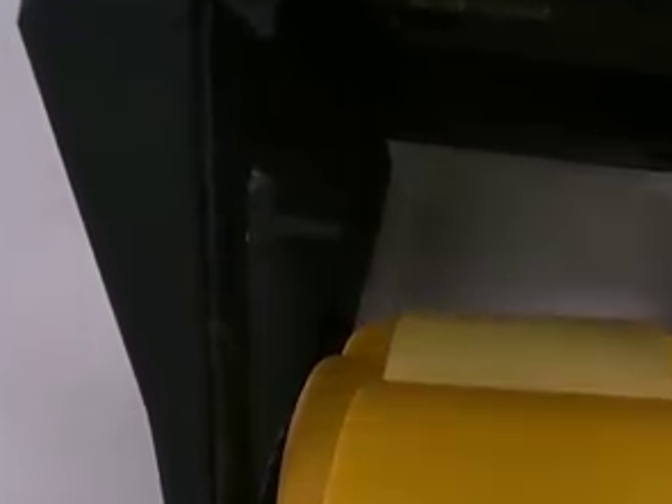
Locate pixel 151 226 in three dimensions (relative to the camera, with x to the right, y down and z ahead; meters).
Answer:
(-0.018, -0.002, 0.094)

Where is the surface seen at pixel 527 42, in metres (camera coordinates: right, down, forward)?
(0.020, -0.022, 0.091)

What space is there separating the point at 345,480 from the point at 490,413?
0.01m

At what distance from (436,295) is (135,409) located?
1.91 inches

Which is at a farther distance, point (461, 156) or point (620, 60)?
point (461, 156)

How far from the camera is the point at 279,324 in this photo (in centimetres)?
10.8

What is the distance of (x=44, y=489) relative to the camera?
138 mm

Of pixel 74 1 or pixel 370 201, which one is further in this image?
pixel 370 201

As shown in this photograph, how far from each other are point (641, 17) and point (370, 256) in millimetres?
70

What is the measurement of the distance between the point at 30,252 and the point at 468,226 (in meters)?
0.07

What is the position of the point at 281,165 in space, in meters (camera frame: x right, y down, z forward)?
(-0.006, -0.010, 0.105)

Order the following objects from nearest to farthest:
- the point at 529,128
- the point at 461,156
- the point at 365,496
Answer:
the point at 365,496, the point at 529,128, the point at 461,156

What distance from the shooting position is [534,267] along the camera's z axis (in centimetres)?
13.9

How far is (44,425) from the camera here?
142mm

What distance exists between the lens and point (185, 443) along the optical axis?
0.10 m

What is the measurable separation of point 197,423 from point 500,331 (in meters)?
0.03

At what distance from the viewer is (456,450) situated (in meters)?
0.08

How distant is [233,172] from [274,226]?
0.01m

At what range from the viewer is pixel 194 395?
0.10 m

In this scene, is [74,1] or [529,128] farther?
[529,128]

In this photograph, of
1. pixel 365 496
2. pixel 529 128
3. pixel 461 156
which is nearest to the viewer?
pixel 365 496

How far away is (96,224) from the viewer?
9.6cm

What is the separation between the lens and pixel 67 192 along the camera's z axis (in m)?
0.16
